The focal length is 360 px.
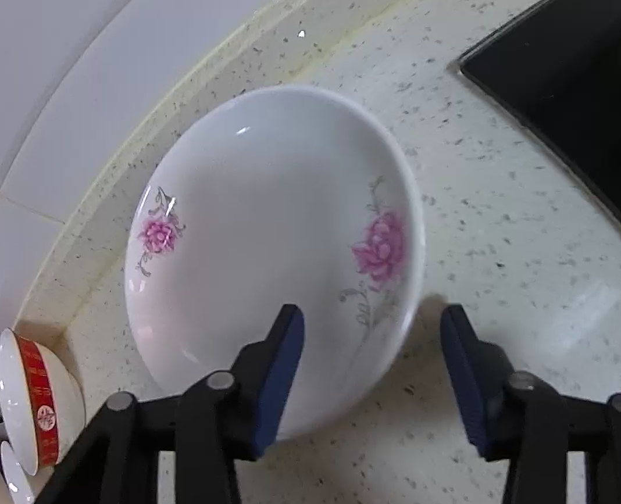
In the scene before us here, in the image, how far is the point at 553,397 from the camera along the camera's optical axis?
63 mm

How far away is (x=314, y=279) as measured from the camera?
147 mm

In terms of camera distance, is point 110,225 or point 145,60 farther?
point 110,225

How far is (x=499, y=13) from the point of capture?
0.135 m

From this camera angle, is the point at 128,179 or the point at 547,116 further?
the point at 128,179

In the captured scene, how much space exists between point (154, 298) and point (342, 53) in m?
0.159

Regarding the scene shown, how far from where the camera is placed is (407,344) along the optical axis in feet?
0.421

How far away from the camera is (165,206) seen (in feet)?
0.575

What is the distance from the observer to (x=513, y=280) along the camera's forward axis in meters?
0.115

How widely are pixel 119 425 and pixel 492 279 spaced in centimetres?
12.6

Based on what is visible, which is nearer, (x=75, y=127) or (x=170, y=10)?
(x=170, y=10)

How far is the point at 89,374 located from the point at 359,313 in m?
0.212

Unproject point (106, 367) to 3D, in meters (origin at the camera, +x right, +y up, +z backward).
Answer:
(-0.140, -0.078, -0.206)

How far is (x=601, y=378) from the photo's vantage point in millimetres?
92

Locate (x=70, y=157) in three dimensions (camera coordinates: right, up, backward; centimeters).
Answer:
(-13.5, 4.8, -16.0)

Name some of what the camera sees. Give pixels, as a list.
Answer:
- red-and-white bowl (38, 400)

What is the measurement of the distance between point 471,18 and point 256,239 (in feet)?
0.512

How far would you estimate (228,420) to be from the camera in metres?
0.072
